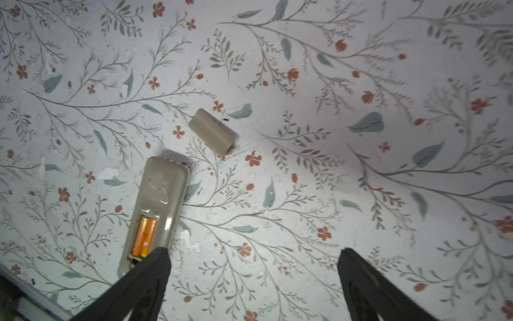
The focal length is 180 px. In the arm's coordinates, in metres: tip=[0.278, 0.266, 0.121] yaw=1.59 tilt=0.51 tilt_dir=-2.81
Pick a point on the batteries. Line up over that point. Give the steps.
Batteries: at (144, 236)
Spot straight below the gripper: (269, 207)
Error right in the image ≈ -0.135 m
Error up in the image ≈ -0.029 m
Image right, in the arm's axes = (cos(yaw), sin(yaw)) = (cos(1.59), sin(1.59)) = (-0.019, 1.000)
Image up, in the arm's axes = (-sin(yaw), cos(yaw)) = (-1.000, -0.019)
Move = error right · image right + error up · image up = -0.135 · (-0.019, 1.000) + (-0.029) · (-1.000, -0.019) = (0.032, -0.134) m
Goal = tip + move = (0.278, 0.266) + (0.032, -0.134) = (0.310, 0.132) m
Distance to move = √(0.032² + (-0.134)²) = 0.138 m
Already lined up (within 0.02 m)? 0.138 ≥ 0.02, so no
